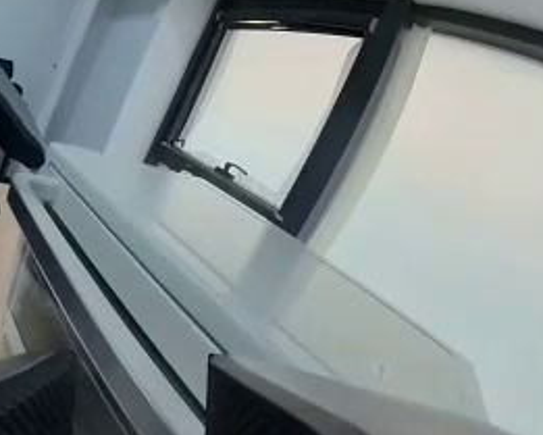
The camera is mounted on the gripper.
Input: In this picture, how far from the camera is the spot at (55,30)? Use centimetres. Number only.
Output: 153.1
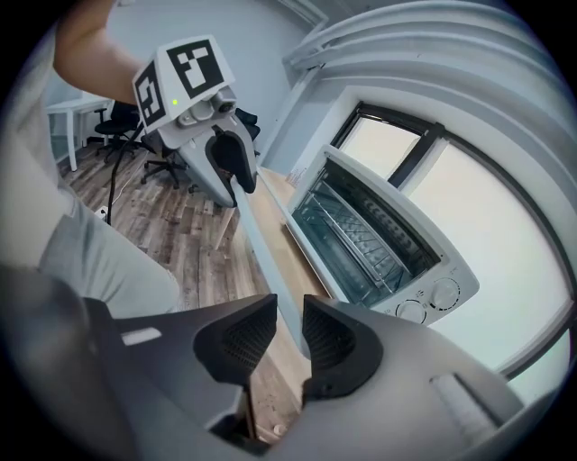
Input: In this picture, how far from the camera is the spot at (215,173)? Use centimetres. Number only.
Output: 14.6
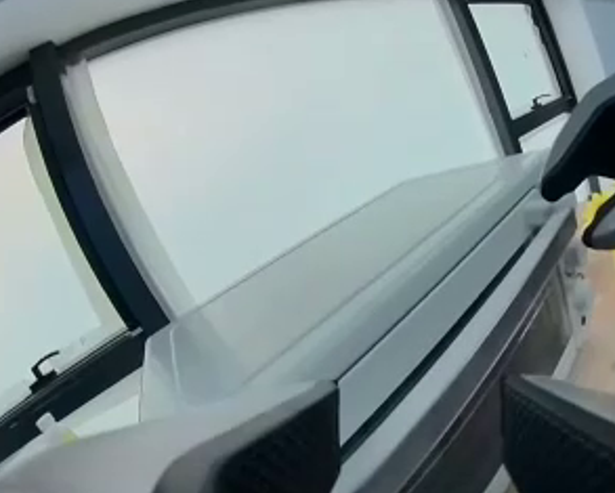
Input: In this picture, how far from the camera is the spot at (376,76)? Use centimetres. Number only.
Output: 112.0
